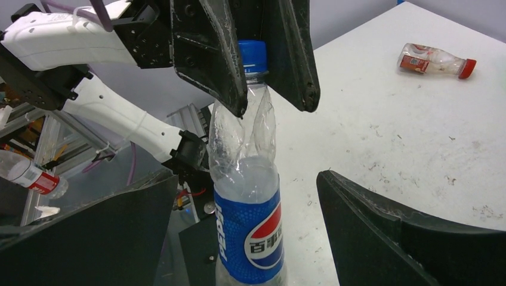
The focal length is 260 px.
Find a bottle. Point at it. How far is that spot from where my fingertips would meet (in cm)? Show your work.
Where the fingertips would meet: pixel (245, 174), depth ~ 14.9 cm
Bottle: pixel (241, 145), depth ~ 13.7 cm
Forward = object depth - fingertip depth = 13.7 - 14.9 = -1.2 cm
Right of the fingertips ~ -0.2 cm
Down from the fingertips ~ -1.7 cm
Straight-line distance = sqrt(forward**2 + right**2 + down**2) = sqrt((-1.2)**2 + (-0.2)**2 + (-1.7)**2) = 2.1 cm
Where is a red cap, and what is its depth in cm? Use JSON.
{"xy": [469, 65], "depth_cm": 55.2}
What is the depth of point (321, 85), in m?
0.70
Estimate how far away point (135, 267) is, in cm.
9.7
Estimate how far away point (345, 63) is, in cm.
72.2
